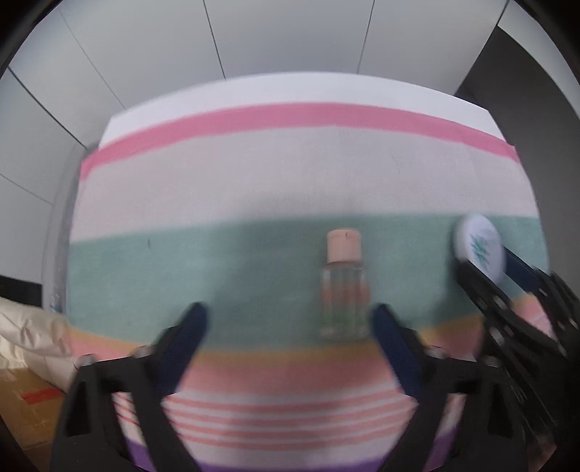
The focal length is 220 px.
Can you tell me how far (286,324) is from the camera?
0.434 ft

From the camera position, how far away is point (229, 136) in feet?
0.537

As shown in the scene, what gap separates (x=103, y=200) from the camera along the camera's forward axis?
0.154m

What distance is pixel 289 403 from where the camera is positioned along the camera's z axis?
0.120 metres

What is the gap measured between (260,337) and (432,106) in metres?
0.287

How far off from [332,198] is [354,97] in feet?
0.390

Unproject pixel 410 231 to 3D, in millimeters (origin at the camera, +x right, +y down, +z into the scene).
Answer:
(88, -11, 145)

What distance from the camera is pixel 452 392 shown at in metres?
0.047

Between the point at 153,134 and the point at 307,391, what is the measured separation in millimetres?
253

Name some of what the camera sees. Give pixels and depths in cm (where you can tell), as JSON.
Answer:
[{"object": "compact", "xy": [478, 247], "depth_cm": 12.2}, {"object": "small clear bottle", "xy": [343, 290]}, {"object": "cream bag", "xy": [32, 326]}]

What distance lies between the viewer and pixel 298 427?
0.378 feet

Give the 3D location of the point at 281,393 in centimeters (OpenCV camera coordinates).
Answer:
(-0.4, 9.6, 12.2)

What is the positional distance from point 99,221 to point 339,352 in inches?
8.90

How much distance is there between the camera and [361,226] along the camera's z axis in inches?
5.73

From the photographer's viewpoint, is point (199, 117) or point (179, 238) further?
point (199, 117)

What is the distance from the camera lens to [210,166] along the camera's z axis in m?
0.157
